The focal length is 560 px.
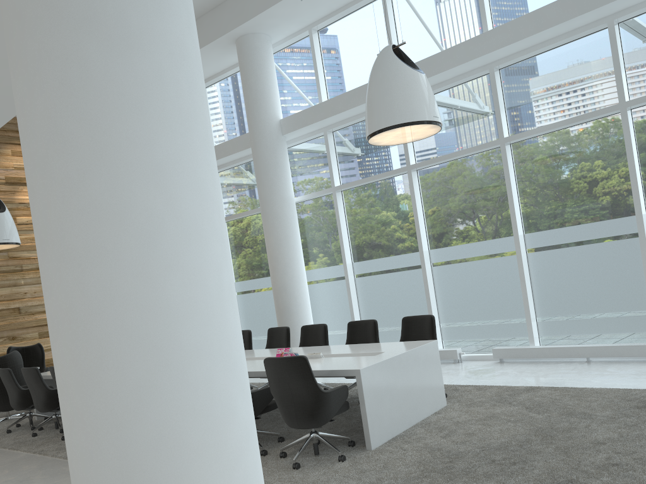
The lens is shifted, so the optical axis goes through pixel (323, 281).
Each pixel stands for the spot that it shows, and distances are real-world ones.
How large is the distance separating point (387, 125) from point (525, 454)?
3.62 meters

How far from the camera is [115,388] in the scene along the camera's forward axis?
1.72 meters

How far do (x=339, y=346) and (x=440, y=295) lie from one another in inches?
113

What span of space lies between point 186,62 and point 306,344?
6.17 metres

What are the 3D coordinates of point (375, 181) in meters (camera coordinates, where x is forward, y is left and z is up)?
(9.68, -0.90, 1.71)

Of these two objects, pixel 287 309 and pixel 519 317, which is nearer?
pixel 519 317

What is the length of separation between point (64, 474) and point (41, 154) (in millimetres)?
4892

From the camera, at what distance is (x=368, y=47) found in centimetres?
952

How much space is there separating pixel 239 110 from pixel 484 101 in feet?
17.5

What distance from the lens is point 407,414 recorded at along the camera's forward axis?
5478 mm

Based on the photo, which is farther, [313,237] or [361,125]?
[313,237]

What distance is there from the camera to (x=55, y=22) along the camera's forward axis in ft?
5.66

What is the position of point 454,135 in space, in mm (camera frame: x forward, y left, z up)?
(8647, -2033, 2252)

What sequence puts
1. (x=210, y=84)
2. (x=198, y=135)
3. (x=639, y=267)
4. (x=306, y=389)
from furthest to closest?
(x=210, y=84), (x=639, y=267), (x=306, y=389), (x=198, y=135)

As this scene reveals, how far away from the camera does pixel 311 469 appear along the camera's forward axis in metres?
4.70

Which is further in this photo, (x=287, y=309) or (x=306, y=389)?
(x=287, y=309)

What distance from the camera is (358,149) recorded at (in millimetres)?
9855

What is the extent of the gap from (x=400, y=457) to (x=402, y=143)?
388cm

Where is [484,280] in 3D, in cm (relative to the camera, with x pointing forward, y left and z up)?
(856, -247, 1)

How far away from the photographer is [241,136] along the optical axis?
10.9 meters

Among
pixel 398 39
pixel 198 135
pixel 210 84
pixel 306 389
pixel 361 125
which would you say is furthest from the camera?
pixel 210 84

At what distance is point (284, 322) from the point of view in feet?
33.2

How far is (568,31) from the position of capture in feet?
23.7
